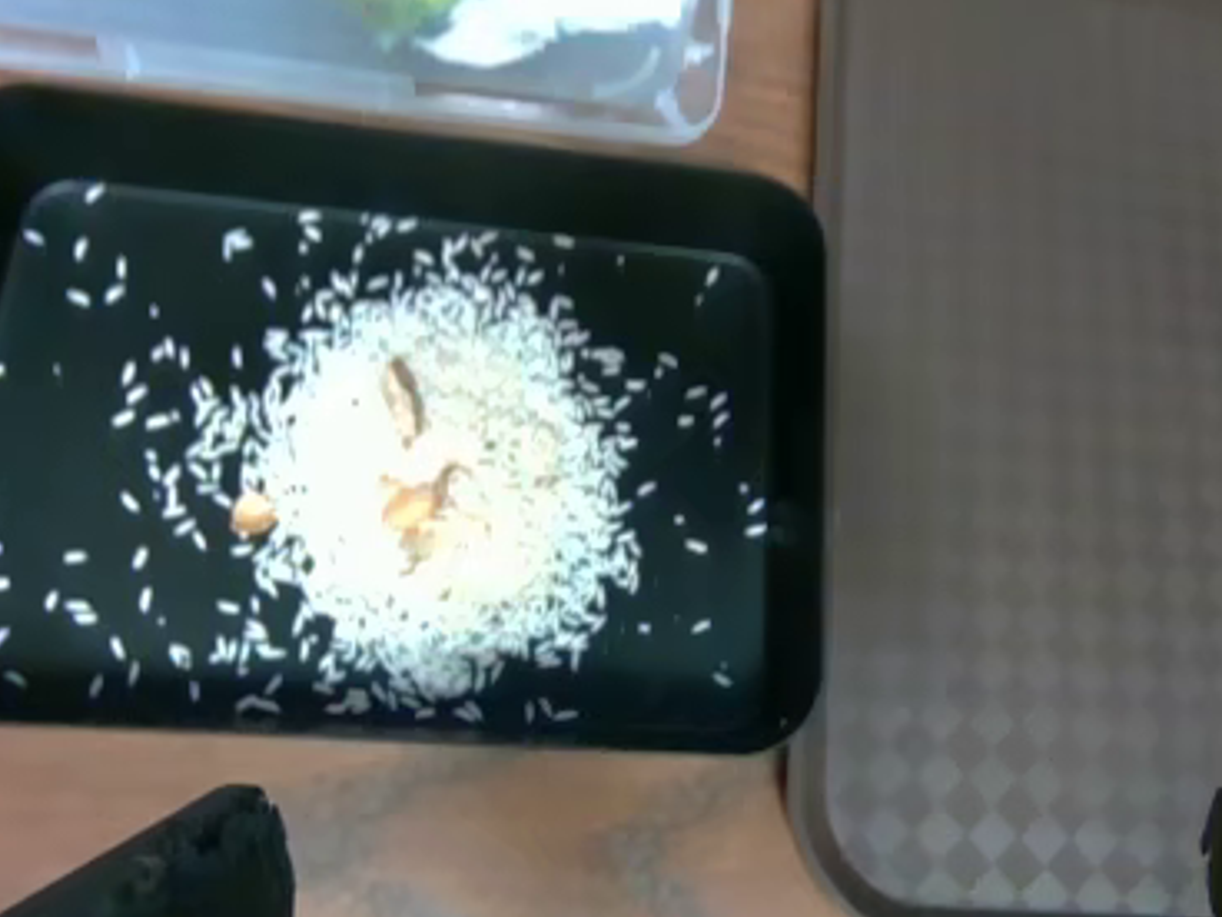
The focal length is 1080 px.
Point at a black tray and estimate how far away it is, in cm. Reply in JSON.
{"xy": [131, 174], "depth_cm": 35.3}
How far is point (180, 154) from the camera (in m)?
0.347
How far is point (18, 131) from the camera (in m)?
0.333
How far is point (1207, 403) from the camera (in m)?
0.408
